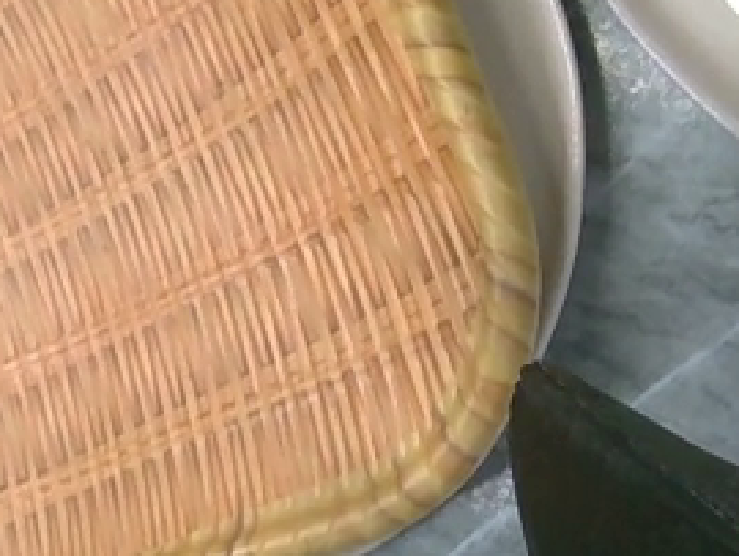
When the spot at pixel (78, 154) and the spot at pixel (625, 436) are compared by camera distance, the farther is the spot at pixel (78, 154).
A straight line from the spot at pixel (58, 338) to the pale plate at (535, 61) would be 137 mm long.
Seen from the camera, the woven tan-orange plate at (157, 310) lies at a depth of 261 mm.
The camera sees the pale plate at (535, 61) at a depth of 236 mm.
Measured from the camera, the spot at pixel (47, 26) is 274 mm away.
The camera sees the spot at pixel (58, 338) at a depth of 275 mm.
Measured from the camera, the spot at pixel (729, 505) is 97 mm away.
